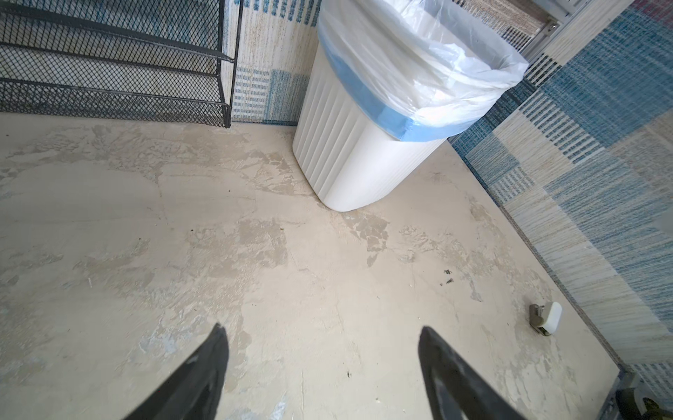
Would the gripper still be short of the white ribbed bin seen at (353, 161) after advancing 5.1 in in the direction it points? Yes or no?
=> Yes
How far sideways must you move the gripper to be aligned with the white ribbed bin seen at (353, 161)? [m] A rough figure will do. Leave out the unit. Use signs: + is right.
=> 0.05
